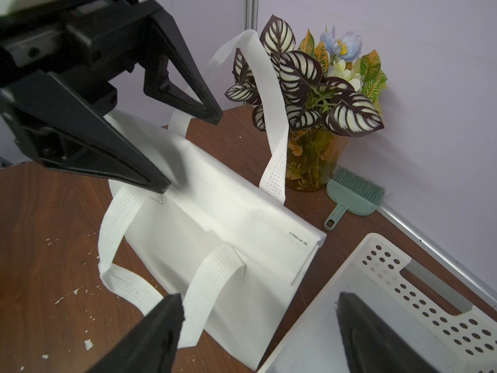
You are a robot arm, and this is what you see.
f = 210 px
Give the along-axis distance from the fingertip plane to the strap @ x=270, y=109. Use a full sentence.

Along the tool axis, the strap @ x=270, y=109 sits beyond the tool tip by 117 mm.

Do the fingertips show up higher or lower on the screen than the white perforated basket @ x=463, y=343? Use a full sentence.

In the picture, the fingertips appear higher than the white perforated basket @ x=463, y=343.

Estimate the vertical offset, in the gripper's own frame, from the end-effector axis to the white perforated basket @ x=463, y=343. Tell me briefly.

Go 223 mm down.

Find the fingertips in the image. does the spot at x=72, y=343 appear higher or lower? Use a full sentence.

In the image, the spot at x=72, y=343 appears lower than the fingertips.

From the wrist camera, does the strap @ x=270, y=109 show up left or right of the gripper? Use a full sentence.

The side of the gripper that the strap @ x=270, y=109 is on is the right.

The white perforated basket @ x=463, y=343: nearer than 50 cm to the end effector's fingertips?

Yes

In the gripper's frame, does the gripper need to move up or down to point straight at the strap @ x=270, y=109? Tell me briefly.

It's up.

